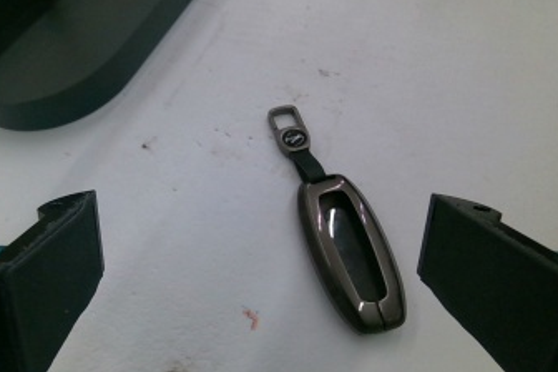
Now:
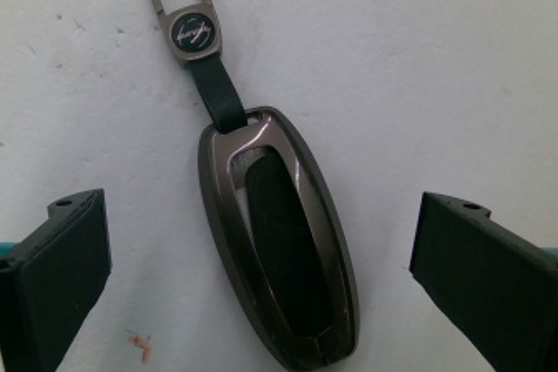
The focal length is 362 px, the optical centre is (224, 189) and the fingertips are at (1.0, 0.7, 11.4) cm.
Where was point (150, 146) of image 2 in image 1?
[264, 196]
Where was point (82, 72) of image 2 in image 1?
[226, 156]
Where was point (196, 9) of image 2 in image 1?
[295, 127]
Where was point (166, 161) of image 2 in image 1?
[274, 205]
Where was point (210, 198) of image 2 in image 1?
[304, 221]
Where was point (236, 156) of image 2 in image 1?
[321, 196]
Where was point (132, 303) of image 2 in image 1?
[247, 288]
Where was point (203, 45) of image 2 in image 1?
[299, 144]
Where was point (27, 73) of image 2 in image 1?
[195, 155]
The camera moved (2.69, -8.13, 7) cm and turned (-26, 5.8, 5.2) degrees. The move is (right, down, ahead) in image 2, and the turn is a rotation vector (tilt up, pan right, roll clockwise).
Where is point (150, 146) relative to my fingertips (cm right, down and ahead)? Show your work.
Match in image 1: (264, 196)
Lens distortion: small
Corrected for the turn = (264, 196) rotated by (26, -5.8, -5.2) degrees = (221, 19)
Disparity in y = 19 - 146 = -127 px
Pixels from centre = 19 - 189 = -170 px
Depth = (focal length * move down - pixels from centre * move ahead) / disparity = (362 * (-8.13) - (-170) * 7) / (-127) = (-2943.06 - (-1190)) / (-127) = -1753.06 / (-127) = 13.8 cm
Right of the camera = (x - centre x) * depth / focal length = (150 - 224) * 13.8 / 362 = -2.8 cm
Down from the camera = (y - centre y) * depth / focal length = (146 - 189) * 13.8 / 362 = -1.6 cm
From the fingertips = (right, down, depth) - fingertips = (-2.8, -1.6, 13.8) - (1.0, 0.7, 11.4) = (-3.8, -2.3, 2.4) cm
Would the fingertips close on that exact spot? no
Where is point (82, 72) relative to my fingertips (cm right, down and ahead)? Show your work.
Match in image 1: (226, 156)
Lens distortion: small
Corrected for the turn = (226, 156) rotated by (26, -5.8, -5.2) degrees = (174, -29)
Disparity in y = -29 - 72 = -101 px
Pixels from centre = -29 - 189 = -218 px
Depth = (focal length * move down - pixels from centre * move ahead) / disparity = (362 * (-8.13) - (-218) * 7) / (-101) = (-2943.06 - (-1526)) / (-101) = -1417.06 / (-101) = 14.0 cm
Right of the camera = (x - centre x) * depth / focal length = (82 - 224) * 14.0 / 362 = -5.5 cm
Down from the camera = (y - centre y) * depth / focal length = (72 - 189) * 14.0 / 362 = -4.5 cm
From the fingertips = (right, down, depth) - fingertips = (-5.5, -4.5, 14.0) - (1.0, 0.7, 11.4) = (-6.5, -5.2, 2.6) cm
Would the fingertips close on that exact spot? no
